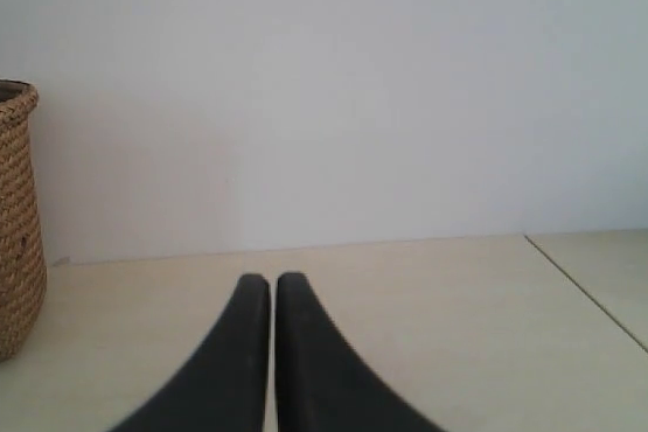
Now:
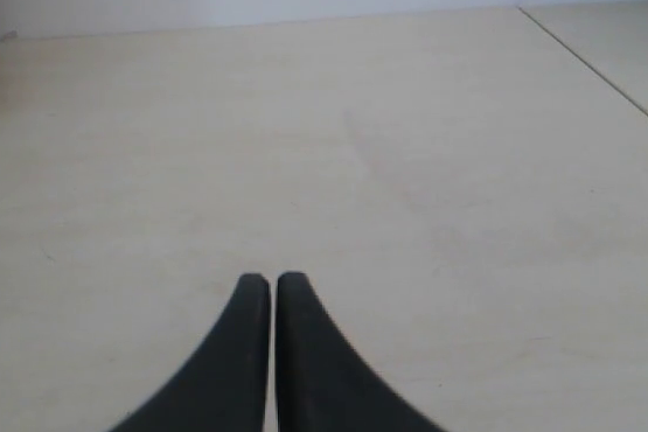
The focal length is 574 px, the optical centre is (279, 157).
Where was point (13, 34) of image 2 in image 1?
[66, 259]
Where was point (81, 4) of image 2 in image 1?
[129, 233]
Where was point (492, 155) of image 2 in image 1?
[509, 400]
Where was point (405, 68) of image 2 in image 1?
[422, 298]
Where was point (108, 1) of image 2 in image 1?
[153, 231]
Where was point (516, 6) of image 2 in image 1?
[520, 232]
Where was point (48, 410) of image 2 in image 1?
out of view
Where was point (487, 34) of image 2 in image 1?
[495, 262]
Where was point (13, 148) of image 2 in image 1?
[62, 384]
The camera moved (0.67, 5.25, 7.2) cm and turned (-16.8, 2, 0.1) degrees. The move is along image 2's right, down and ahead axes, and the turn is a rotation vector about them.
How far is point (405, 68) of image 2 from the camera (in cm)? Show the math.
Match in image 1: (422, 298)
Lens distortion: small
With the camera's turn undone = (422, 298) rotated by (16.8, -2, -0.1) degrees = (397, 126)
Parallax in y = 126 − 68 = 58 px
Pixels from centre = 126 − 157 = -31 px
Depth = (focal length × move down − pixels from centre × move ahead) ÷ parallax = (574 × 5.25 − (-31) × 7.2) ÷ 58 = (3013.5 − (-223.2)) ÷ 58 = 3236.7 ÷ 58 = 55.8 cm
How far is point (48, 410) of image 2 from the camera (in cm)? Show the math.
Match in image 1: out of view, so can't triangulate
Depth by eye ≈ 28.6 cm
